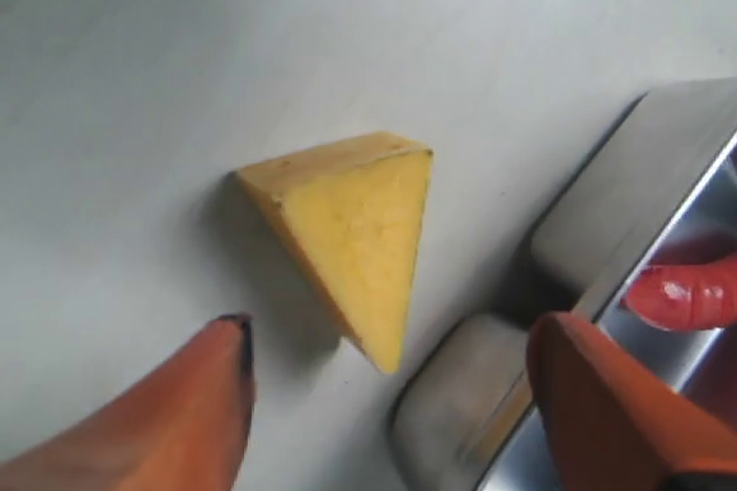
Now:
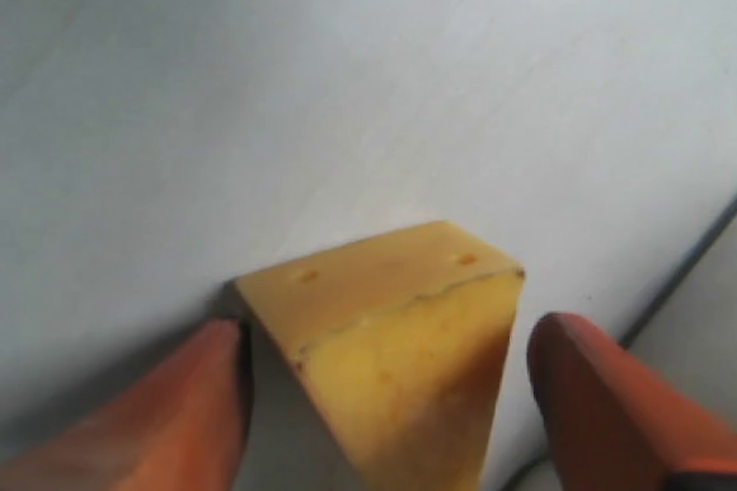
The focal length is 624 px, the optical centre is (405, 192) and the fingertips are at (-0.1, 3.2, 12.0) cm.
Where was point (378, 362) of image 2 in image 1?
[332, 206]
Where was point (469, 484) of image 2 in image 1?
[403, 302]
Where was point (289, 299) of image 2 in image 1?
[270, 174]
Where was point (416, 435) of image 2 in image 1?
[362, 261]
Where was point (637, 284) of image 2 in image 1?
[540, 183]
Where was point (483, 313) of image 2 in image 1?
[403, 178]
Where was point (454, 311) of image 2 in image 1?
[382, 175]
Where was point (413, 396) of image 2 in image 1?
[358, 231]
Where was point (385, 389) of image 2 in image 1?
[338, 225]
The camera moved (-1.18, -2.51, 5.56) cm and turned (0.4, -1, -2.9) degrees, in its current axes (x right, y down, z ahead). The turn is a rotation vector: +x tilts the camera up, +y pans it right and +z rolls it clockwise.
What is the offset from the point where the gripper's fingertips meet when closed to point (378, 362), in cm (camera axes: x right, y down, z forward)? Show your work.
In image 1: (332, 206)
Lens distortion: small
Corrected for the turn = (332, 206) rotated by (-0.4, 1, 2.9) degrees = (342, 207)
Parallax in y = 207 - 362 = -155 px
Pixels from centre = 207 - 192 = 15 px
Depth = (focal length * move down - pixels from centre * move ahead) / parallax = (624 * (-2.51) - 15 * 5.56) / (-155) = (-1566.24 - 83.4) / (-155) = -1649.64 / (-155) = 10.6 cm
Right of the camera = (x - centre x) * depth / focal length = (378 - 405) * 10.6 / 624 = -0.5 cm
Down from the camera = (y - centre y) * depth / focal length = (362 - 192) * 10.6 / 624 = 2.9 cm
From the fingertips = (right, down, depth) - fingertips = (-0.5, 2.9, 10.6) - (-0.1, 3.2, 12.0) = (-0.4, -0.3, -1.4) cm
Between the fingers? yes
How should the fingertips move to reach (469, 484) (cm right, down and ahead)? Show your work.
In image 1: (403, 302)
Lens distortion: small
Corrected for the turn = (403, 302) rotated by (-0.4, 1, 2.9) degrees = (408, 307)
Parallax in y = 307 - 484 = -177 px
Pixels from centre = 307 - 192 = 115 px
Depth = (focal length * move down - pixels from centre * move ahead) / parallax = (624 * (-2.51) - 115 * 5.56) / (-177) = (-1566.24 - 639.4) / (-177) = -2205.64 / (-177) = 12.5 cm
Right of the camera = (x - centre x) * depth / focal length = (469 - 405) * 12.5 / 624 = 1.3 cm
Down from the camera = (y - centre y) * depth / focal length = (484 - 192) * 12.5 / 624 = 5.8 cm
From the fingertips = (right, down, depth) - fingertips = (1.3, 5.8, 12.5) - (-0.1, 3.2, 12.0) = (1.4, 2.6, 0.5) cm
Between the fingers? no
